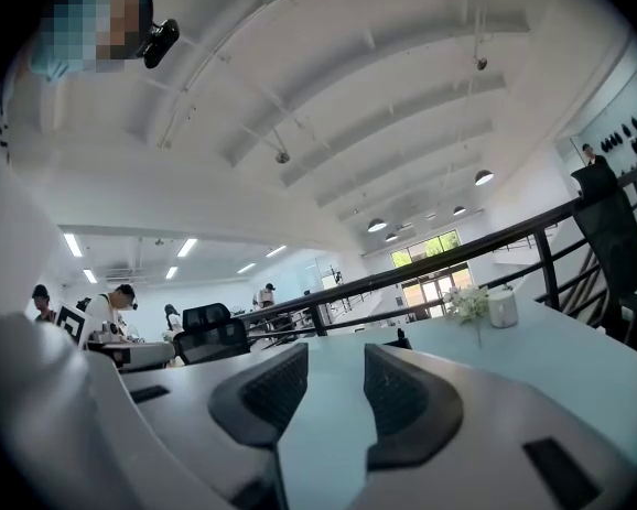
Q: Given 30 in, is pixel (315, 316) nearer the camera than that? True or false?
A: false
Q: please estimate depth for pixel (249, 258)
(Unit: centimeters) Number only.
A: 610.4
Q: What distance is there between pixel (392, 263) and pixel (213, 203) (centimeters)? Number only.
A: 653.5
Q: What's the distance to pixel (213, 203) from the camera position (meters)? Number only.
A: 2.525
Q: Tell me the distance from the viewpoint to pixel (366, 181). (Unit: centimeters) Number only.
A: 468.3
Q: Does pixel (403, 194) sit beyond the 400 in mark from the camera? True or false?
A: false
